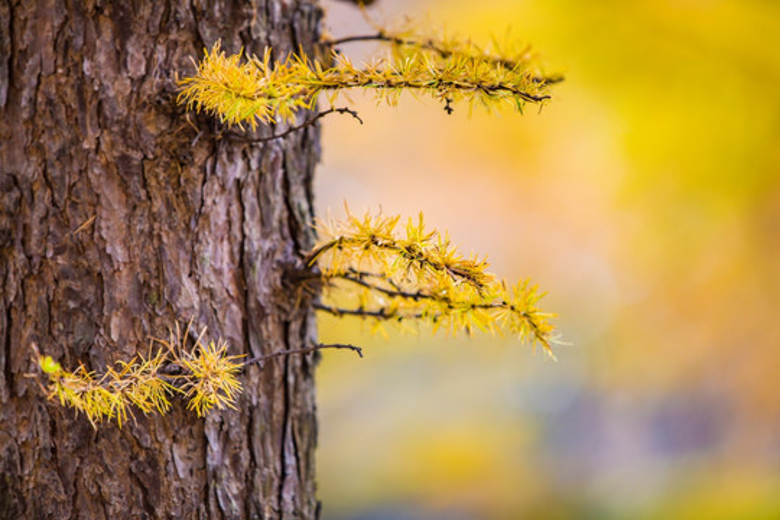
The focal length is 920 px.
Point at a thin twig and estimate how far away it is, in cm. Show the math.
Pixel: (434, 48)
Edge pixels: (324, 42), (561, 80)
Apparent span = √((561 − 324)² + (80 − 42)²) = 240 px
Physical span ≈ 24.2 cm
Depth = focal length × physical span / apparent span = 920 × 24.2 / 240 = 92.8 cm
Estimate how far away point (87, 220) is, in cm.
78.2
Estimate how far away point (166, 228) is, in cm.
79.4
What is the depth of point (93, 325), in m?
0.783
